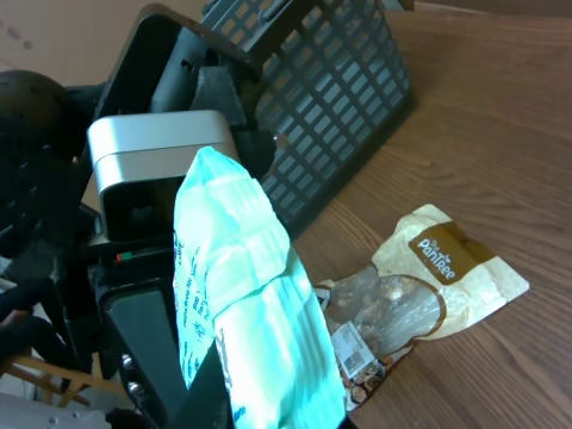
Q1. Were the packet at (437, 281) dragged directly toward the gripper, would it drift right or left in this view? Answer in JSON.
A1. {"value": "left"}

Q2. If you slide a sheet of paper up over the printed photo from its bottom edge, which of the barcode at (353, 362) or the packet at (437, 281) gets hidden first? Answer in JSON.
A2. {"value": "the barcode"}

